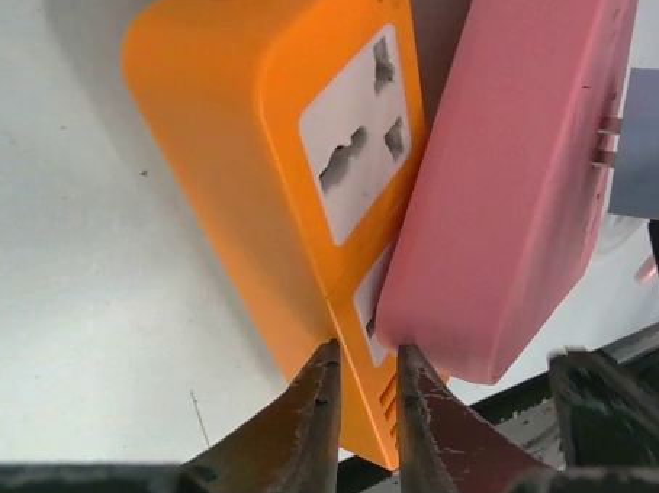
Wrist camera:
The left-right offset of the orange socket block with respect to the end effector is 1.4 cm left.
